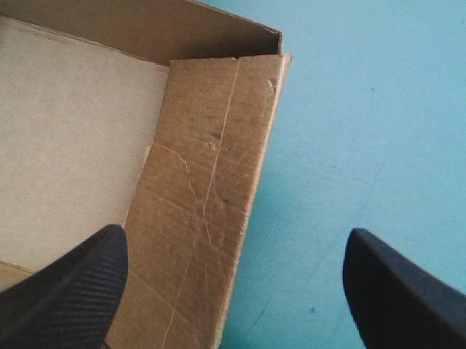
What advance is still needed to bring the fingertips level with the box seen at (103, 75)? -> 16 centimeters
Give the up/down error between the gripper's forward axis and the box, measured in the wrist camera view. -> 4 centimeters up
Checking alignment with the box: does the arm go left or right? -> Left
